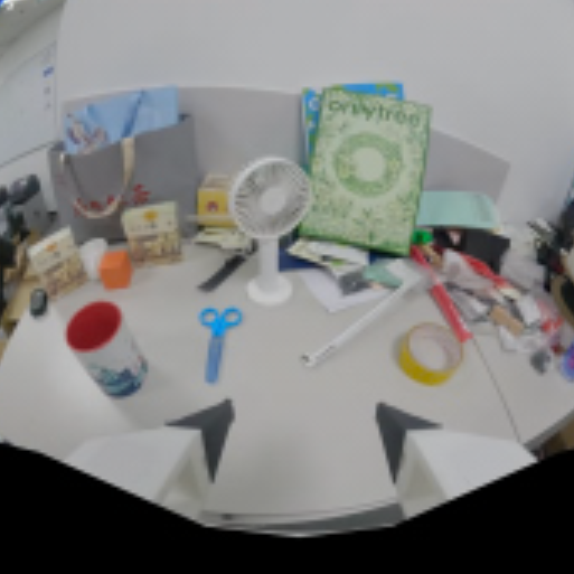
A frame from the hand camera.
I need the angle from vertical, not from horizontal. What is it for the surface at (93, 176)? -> roughly 9 deg
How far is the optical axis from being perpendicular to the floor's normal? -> roughly 40 deg
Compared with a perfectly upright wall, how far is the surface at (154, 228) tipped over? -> roughly 0 deg
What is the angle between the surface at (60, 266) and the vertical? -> roughly 1 deg
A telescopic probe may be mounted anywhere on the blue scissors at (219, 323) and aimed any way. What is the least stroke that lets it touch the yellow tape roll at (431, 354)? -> roughly 0.217 meters
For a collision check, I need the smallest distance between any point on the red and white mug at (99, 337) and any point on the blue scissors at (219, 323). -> roughly 0.072 meters
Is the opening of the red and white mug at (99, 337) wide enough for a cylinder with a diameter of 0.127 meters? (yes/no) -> no
